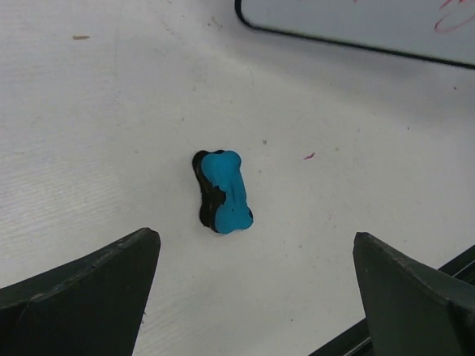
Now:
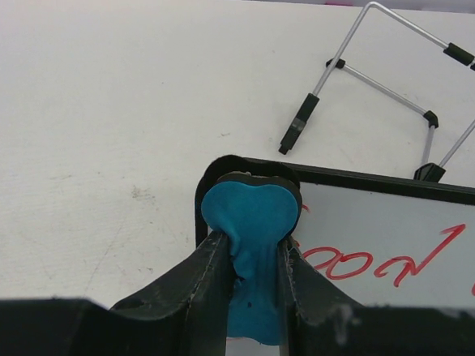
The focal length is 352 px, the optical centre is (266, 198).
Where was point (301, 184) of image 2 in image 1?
moved
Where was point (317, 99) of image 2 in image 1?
out of view
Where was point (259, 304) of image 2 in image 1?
moved
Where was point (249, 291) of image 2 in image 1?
moved
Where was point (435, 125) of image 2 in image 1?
out of view
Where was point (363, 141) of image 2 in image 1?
out of view
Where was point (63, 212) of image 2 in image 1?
out of view
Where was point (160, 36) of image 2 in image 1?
out of view
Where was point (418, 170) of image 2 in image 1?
out of view
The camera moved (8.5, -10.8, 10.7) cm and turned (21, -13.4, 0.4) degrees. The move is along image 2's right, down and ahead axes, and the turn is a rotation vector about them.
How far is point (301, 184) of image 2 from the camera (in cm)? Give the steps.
Match in image 1: it moved, so can't triangulate
Depth by eye ≈ 14.2 cm
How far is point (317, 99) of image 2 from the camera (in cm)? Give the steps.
Match in image 1: out of view, so can't triangulate
Depth by eye ≈ 35.6 cm
